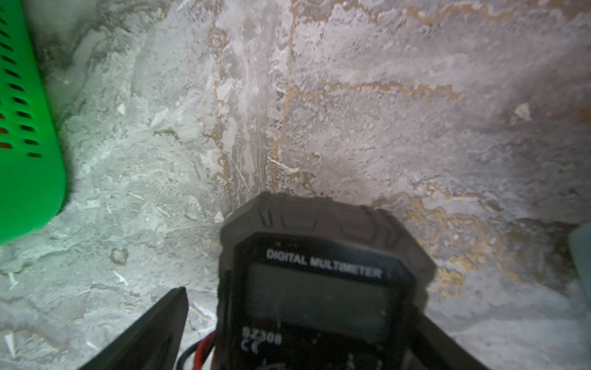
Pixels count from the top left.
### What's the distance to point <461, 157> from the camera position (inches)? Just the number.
3.6

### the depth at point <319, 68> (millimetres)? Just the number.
101

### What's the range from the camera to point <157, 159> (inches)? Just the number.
4.9

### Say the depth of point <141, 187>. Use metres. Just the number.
0.127

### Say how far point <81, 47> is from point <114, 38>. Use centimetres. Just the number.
2.6

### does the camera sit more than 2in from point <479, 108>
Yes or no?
Yes.

